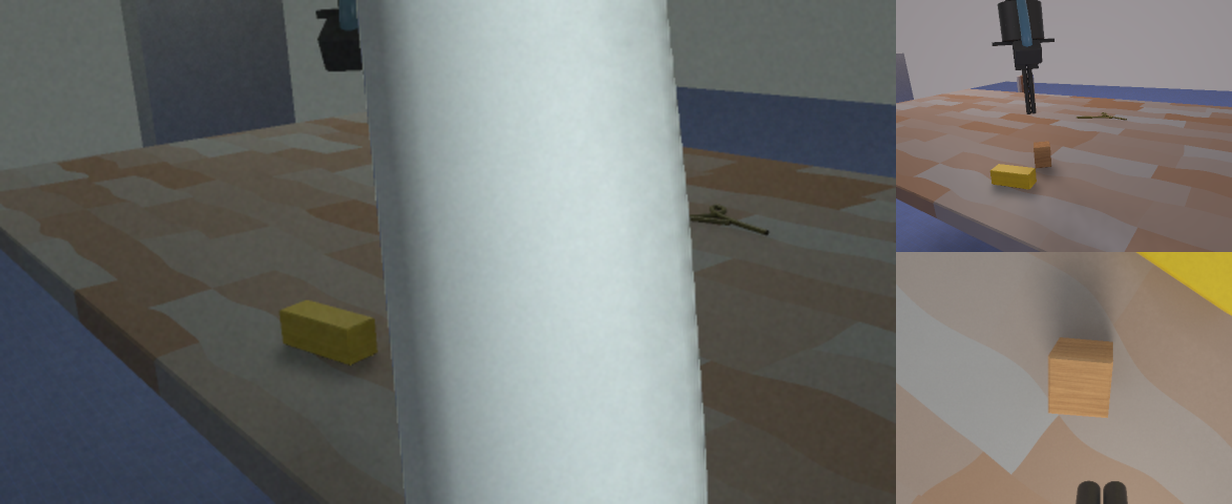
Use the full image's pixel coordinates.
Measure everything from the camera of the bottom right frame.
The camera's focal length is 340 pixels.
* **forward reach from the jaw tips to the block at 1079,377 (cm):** 5.5
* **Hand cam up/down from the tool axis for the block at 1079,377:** up
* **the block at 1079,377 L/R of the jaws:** left
